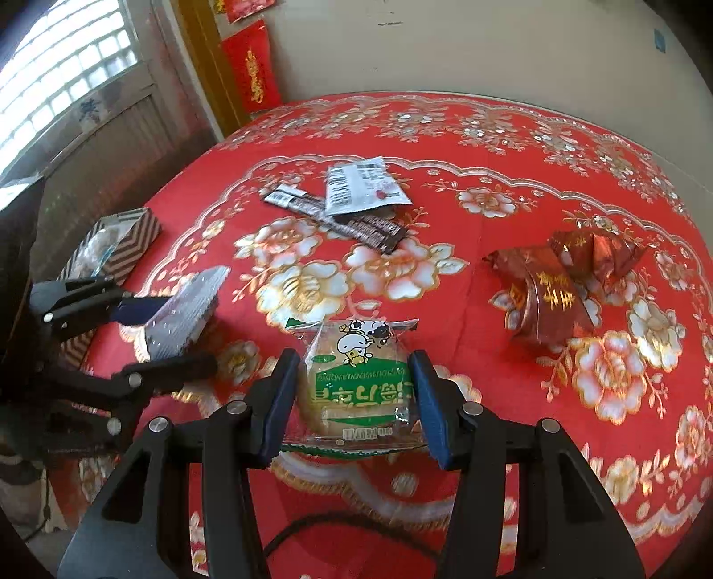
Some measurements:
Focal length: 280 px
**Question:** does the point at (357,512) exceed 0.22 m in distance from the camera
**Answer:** No.

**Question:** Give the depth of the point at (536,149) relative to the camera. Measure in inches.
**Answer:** Approximately 9.4 in.

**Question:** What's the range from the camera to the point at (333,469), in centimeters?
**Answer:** Looks like 10.9 cm.

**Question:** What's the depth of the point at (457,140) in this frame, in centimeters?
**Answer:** Depth: 26.8 cm.

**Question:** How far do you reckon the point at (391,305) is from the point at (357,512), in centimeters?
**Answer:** roughly 11.3 cm

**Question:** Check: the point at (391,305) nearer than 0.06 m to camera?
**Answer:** No.

